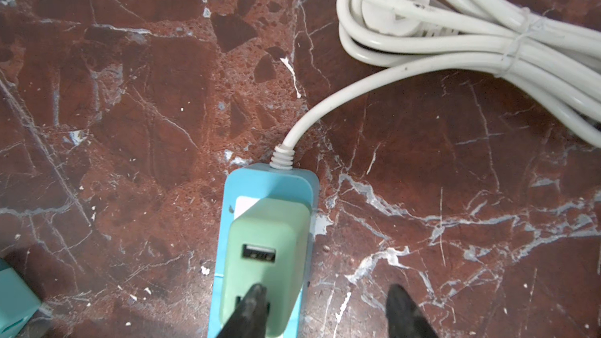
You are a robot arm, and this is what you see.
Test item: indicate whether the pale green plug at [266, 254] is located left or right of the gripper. left
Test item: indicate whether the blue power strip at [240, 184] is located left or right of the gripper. left
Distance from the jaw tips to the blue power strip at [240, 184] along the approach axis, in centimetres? 6.0
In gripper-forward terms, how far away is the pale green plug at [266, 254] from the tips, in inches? 0.4
